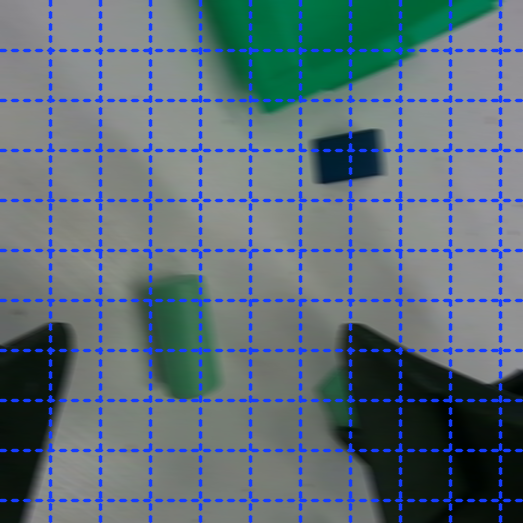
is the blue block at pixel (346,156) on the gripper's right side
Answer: yep
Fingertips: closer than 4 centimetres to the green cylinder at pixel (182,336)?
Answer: nope
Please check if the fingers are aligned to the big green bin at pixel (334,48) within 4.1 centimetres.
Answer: nope
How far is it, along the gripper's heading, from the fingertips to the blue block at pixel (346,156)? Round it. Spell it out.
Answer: seventeen centimetres
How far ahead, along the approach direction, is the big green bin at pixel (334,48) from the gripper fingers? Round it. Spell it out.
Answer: fifteen centimetres
